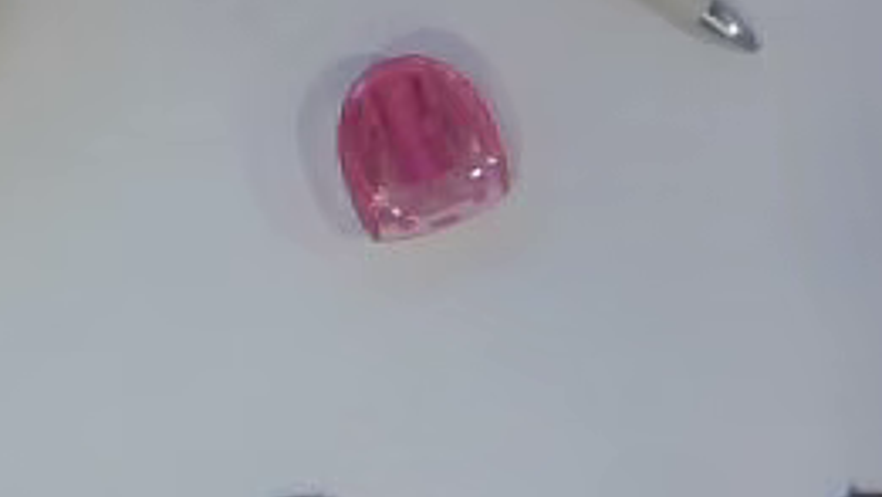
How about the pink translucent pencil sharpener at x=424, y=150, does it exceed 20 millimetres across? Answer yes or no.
Yes
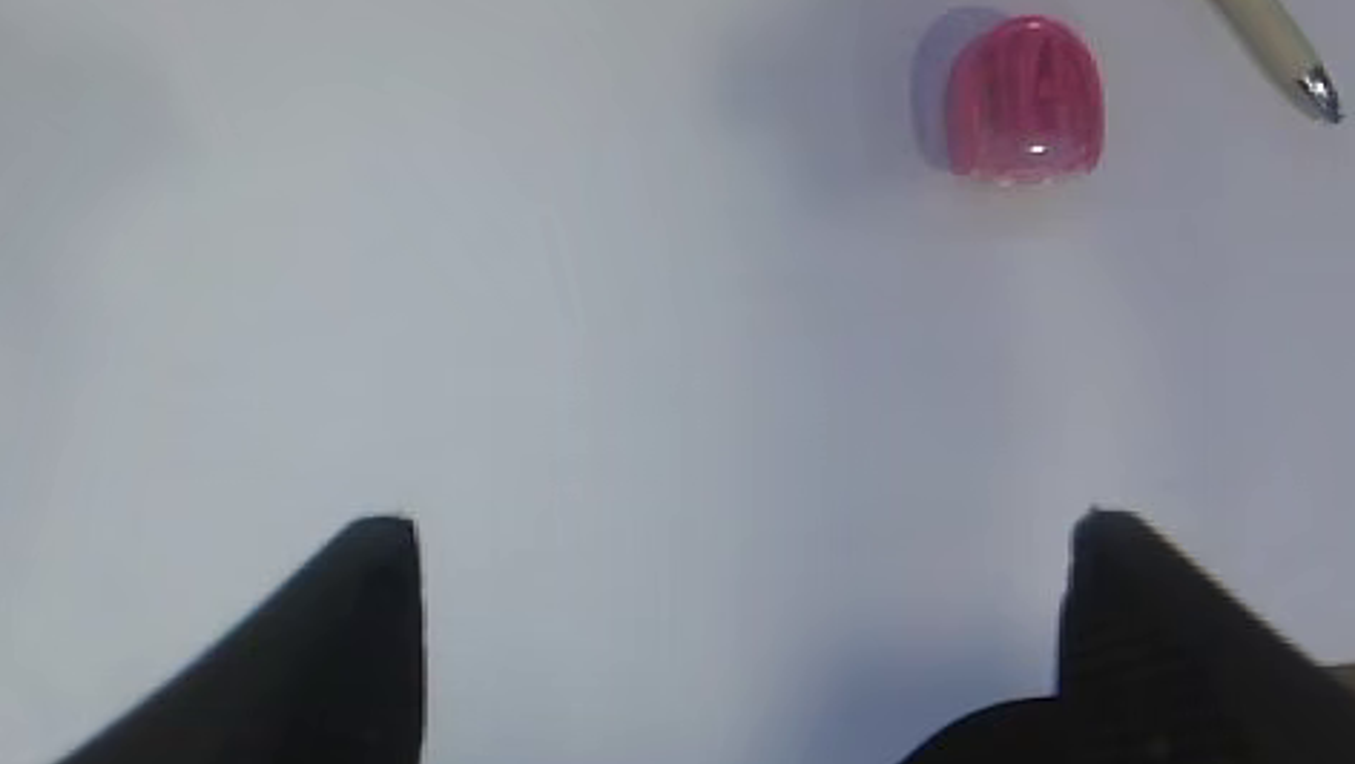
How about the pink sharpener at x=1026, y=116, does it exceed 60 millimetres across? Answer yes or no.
No
